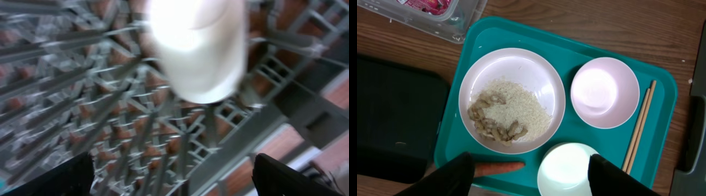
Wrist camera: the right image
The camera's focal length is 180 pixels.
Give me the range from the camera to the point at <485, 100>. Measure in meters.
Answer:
About 0.313 m from the camera.
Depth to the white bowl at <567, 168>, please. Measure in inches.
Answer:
Somewhere near 13.1 in.
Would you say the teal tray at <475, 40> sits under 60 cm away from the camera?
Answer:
yes
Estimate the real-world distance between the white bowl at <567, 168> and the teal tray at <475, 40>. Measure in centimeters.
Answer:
About 29.2 cm apart.
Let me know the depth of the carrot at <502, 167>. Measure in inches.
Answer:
Close to 12.3 in.
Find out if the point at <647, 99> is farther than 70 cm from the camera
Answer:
no
